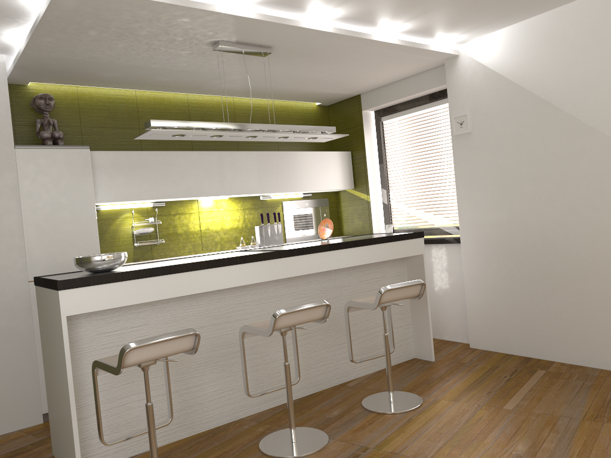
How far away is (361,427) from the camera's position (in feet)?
10.9

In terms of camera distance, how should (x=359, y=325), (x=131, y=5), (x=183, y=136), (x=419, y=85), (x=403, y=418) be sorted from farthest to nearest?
(x=419, y=85) → (x=359, y=325) → (x=183, y=136) → (x=403, y=418) → (x=131, y=5)

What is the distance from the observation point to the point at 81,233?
4.18m

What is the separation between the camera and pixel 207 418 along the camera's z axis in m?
3.52

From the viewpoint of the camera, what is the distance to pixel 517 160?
438 cm

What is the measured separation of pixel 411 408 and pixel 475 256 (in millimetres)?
1773

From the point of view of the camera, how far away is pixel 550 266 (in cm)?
423

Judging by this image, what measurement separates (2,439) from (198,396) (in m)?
1.48

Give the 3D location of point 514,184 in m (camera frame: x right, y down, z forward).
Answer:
(1.74, -0.37, 4.42)

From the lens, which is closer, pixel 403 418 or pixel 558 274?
pixel 403 418

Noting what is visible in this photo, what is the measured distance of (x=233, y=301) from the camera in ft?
12.0

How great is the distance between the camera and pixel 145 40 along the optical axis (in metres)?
3.64

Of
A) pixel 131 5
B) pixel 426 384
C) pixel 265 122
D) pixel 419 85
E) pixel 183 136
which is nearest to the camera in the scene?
pixel 131 5

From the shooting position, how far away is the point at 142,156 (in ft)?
15.2

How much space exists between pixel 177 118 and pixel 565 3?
349 cm

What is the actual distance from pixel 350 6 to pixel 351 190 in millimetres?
2804

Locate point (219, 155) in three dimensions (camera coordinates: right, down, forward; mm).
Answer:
(-823, -703, 5089)

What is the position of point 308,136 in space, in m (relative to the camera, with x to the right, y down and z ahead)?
(0.02, -0.73, 4.21)

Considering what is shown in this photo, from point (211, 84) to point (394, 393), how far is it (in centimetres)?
316

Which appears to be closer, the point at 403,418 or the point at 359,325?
the point at 403,418

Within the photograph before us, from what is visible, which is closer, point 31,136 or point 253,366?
point 253,366

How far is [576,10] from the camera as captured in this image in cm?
390

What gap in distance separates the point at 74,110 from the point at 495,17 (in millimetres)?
3580
